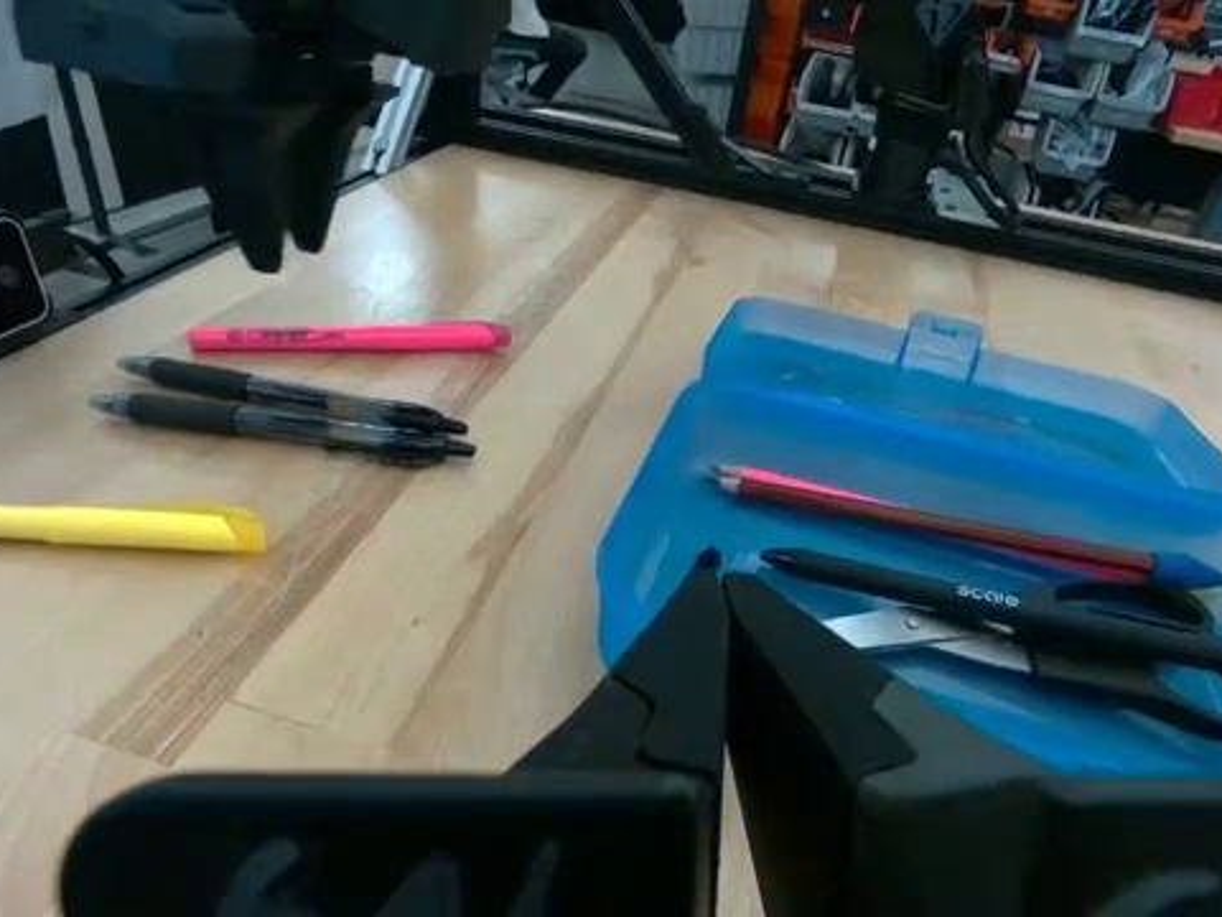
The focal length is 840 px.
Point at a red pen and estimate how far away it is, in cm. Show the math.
Pixel: (434, 334)
Endpoints: (189, 336), (510, 336)
Span in pixels = 510 - 189 = 321 px
Real span: about 13.6 cm
Distance from the camera = focal length * real span / span in pixels = 840 * 13.6 / 321 = 35.6 cm
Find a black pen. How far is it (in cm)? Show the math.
Pixel: (411, 447)
Endpoints: (92, 399), (470, 455)
Span in pixels = sqrt((470 - 92)^2 + (455 - 399)^2) = 382 px
Real span: about 14.0 cm
Distance from the camera = focal length * real span / span in pixels = 840 * 14.0 / 382 = 30.8 cm
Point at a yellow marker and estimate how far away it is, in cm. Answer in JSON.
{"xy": [207, 526], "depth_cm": 24.9}
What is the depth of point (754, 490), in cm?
30.4
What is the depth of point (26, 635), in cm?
22.0
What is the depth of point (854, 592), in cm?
27.3
